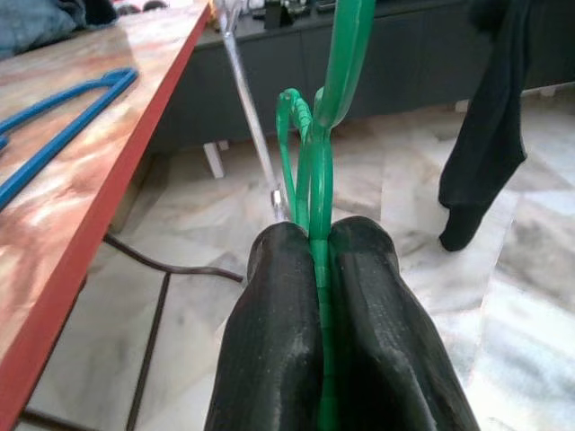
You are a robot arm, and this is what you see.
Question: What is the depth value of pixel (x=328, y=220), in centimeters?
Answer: around 9.5 centimeters

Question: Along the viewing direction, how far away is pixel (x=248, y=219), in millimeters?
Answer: around 1321 millimeters

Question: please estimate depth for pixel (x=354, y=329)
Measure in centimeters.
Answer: around 6.1 centimeters

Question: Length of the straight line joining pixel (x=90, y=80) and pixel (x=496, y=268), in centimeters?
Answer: around 104.5 centimeters

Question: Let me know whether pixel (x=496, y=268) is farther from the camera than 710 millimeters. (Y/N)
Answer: Y

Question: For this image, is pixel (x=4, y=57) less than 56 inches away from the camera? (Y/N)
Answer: Y

